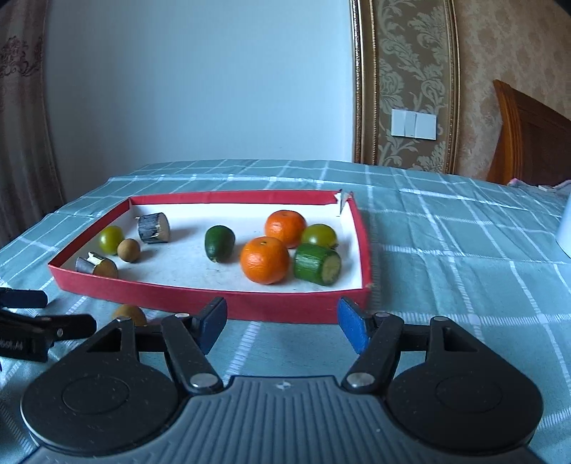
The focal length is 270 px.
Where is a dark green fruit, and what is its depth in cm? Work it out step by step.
Position in the image: (218, 239)
Edges: (204, 243), (234, 243)
Apparent size = 234 - 204 = 30 px
Physical size ~ 2.9 cm
Depth = focal length * physical size / apparent size = 270 * 2.9 / 30 = 26.1 cm
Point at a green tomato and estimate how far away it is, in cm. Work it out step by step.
Position in the image: (318, 234)
Edges: (303, 231), (337, 238)
Apparent size = sqrt((337 - 303)**2 + (238 - 231)**2) = 35 px
Physical size ~ 3.2 cm
Depth = focal length * physical size / apparent size = 270 * 3.2 / 35 = 24.7 cm
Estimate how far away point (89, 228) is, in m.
0.264
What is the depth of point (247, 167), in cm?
58.5
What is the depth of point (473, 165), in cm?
83.3
